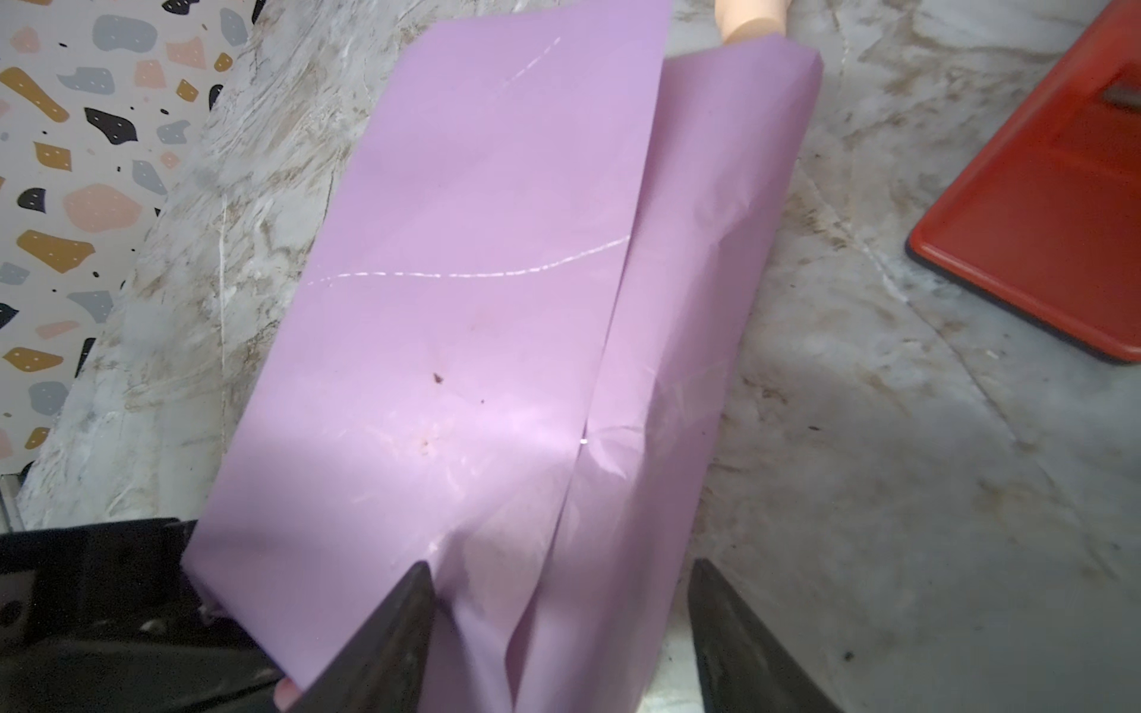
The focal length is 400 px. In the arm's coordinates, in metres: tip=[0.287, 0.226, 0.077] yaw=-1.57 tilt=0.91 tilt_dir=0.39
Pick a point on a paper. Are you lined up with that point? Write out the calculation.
Paper: at (482, 248)
Where the gripper would land if it went straight down: (557, 581)
Gap right in the image ≈ -0.013 m
Gap up in the image ≈ 0.078 m
Image right, in the arm's axes = (cos(yaw), sin(yaw)) = (cos(-1.57), sin(-1.57)) = (0.001, -1.000)
Image up, in the arm's axes = (-sin(yaw), cos(yaw)) = (1.000, 0.001)
Move = gap right × image right + gap up × image up = -0.013 × (0.001, -1.000) + 0.078 × (1.000, 0.001) = (0.078, 0.013) m
Goal = tip + move = (0.287, 0.226) + (0.078, 0.013) = (0.365, 0.239) m
Length of the move = √(0.078² + 0.013²) = 0.079 m
Lined up (within 0.02 m)? 0.079 ≥ 0.02, so no
